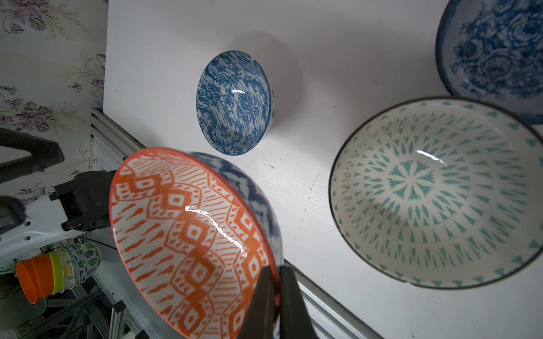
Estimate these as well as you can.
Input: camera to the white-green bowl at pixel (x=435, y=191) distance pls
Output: 0.157 meters.
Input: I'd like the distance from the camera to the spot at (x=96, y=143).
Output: Roughly 0.526 meters.
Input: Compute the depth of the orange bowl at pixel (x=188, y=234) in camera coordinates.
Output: It's 0.150 meters away.
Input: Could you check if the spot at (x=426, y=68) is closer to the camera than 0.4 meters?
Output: yes
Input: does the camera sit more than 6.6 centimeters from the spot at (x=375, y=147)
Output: yes
